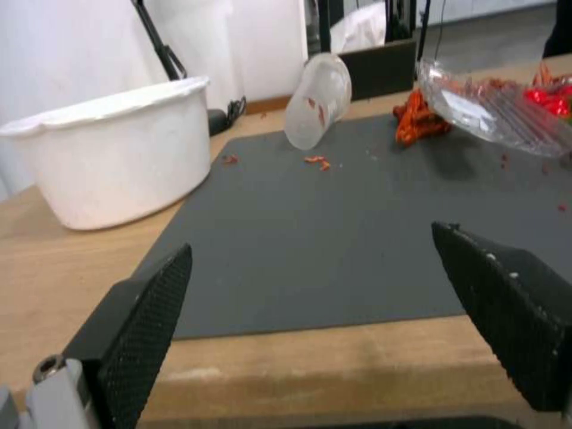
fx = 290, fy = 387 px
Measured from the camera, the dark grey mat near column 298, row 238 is 9.6 in away.
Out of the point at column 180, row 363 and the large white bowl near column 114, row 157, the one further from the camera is the large white bowl near column 114, row 157.
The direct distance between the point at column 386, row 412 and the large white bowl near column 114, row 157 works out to 11.8 in.
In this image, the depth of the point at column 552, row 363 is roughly 2.7 in.
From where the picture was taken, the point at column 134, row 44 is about 29.5 in away.
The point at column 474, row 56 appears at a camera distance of 93.1 in.
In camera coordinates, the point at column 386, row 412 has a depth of 5.8 in.
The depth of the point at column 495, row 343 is 3.4 in.
